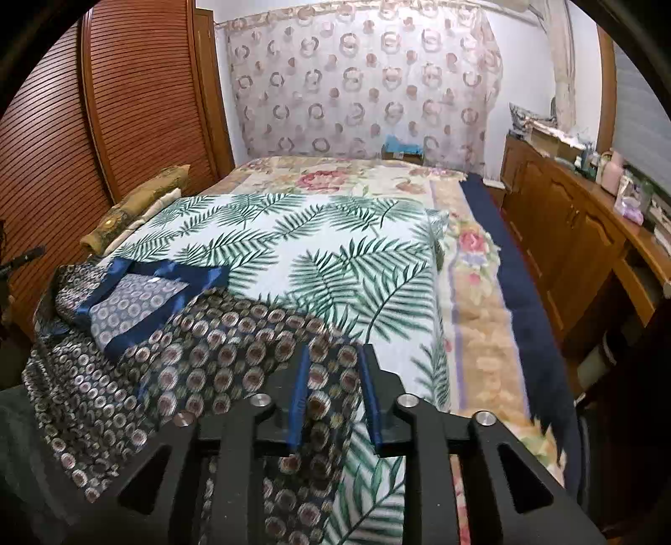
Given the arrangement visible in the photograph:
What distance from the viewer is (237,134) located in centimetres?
205.1

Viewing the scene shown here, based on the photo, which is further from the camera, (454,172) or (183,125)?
(454,172)

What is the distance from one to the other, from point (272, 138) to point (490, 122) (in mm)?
1902

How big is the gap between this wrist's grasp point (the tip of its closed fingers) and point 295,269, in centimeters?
20.2

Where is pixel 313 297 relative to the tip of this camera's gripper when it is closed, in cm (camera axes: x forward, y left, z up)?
(15.3, 2.3, 2.5)

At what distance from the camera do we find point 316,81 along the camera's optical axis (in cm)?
163.3

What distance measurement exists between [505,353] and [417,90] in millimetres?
1988

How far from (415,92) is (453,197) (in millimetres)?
1192

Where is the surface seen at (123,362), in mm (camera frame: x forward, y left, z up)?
(196, 216, -78)

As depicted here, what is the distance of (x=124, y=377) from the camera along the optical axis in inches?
7.30

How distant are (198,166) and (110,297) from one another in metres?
1.272

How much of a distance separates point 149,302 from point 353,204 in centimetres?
35.3

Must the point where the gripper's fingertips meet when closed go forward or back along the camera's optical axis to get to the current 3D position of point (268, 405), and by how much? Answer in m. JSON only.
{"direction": "back", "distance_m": 0.052}

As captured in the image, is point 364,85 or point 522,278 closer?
point 522,278

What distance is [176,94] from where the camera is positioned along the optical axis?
2.911ft

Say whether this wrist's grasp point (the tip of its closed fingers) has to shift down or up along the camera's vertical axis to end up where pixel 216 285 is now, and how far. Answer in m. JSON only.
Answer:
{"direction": "up", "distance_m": 0.038}

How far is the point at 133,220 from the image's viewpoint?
1.446ft

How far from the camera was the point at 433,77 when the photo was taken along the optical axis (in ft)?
4.612

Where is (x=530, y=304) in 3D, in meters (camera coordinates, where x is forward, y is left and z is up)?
(0.598, -0.570, -0.053)

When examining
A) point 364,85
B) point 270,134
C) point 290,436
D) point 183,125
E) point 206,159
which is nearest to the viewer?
point 290,436

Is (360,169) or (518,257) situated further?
(360,169)

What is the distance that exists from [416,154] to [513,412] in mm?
1847

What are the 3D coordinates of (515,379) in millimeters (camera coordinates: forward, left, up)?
(449, -402, -205)

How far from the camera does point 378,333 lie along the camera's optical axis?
244 millimetres

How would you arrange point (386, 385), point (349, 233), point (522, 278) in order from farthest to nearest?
point (522, 278), point (349, 233), point (386, 385)

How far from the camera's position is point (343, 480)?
0.149 meters

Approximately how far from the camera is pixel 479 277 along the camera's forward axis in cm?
68.5
